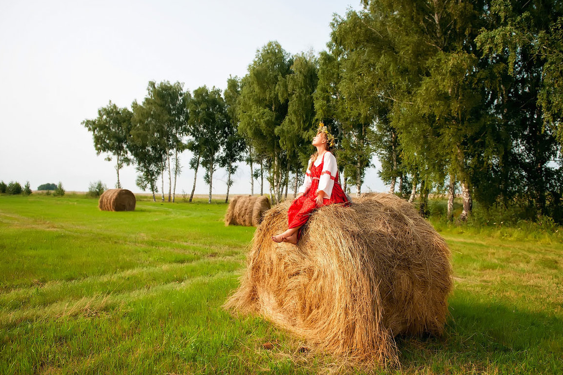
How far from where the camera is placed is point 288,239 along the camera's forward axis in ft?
13.9

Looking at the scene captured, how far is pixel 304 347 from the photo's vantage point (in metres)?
3.58

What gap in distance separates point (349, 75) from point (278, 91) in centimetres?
959

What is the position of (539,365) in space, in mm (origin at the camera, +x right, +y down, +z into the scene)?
(2660, 1838, 3285)

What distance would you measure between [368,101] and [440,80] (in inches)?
227

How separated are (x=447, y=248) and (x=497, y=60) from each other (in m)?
16.3

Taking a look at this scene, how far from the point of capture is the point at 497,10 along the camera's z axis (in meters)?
13.2

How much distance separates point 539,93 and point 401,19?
290 inches

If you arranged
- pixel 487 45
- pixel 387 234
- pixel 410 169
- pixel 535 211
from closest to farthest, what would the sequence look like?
pixel 387 234, pixel 487 45, pixel 535 211, pixel 410 169

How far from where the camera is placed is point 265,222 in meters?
5.02

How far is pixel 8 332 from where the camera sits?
351 cm

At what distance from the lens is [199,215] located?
2038 centimetres

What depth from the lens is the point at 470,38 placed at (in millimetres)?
15539

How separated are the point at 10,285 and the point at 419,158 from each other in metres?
15.9

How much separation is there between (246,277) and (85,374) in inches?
101

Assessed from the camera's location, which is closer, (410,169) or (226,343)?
(226,343)

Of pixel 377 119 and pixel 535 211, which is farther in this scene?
pixel 377 119

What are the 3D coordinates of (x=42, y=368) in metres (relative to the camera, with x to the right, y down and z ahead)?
(-2.24, 1.69, 2.92)

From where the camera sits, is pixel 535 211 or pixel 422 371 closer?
pixel 422 371

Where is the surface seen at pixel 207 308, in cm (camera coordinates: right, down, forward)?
(-109, 176, 458)

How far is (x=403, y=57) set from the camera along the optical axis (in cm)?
1632

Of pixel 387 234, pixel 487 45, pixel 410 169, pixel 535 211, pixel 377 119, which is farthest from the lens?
pixel 377 119

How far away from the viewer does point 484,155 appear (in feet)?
47.1
